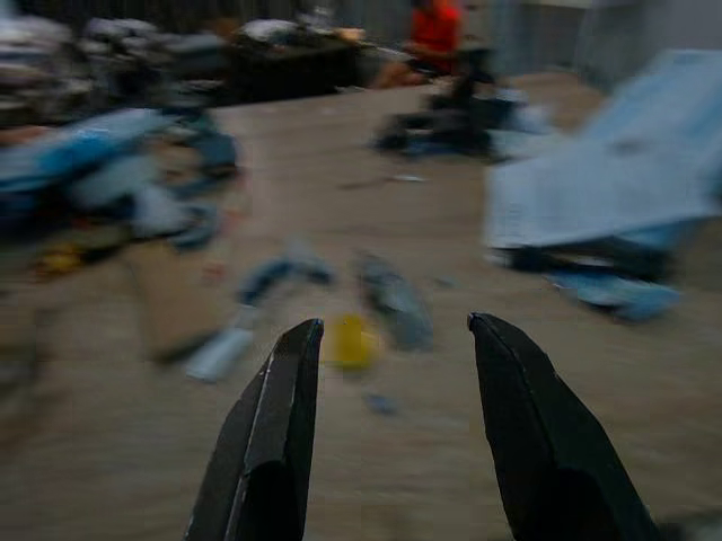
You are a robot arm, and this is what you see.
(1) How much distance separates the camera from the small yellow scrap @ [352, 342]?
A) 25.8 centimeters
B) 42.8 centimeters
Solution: A)
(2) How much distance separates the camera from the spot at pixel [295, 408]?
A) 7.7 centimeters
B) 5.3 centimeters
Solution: A)
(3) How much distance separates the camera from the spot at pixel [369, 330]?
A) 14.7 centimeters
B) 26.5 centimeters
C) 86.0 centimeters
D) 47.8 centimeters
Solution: B)
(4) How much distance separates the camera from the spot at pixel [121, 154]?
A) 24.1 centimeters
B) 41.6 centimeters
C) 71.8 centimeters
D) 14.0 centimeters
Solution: B)
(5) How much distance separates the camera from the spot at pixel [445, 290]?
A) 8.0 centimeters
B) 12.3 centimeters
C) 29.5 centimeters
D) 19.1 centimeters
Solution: C)
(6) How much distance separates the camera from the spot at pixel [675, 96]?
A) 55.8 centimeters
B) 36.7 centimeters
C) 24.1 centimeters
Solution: B)
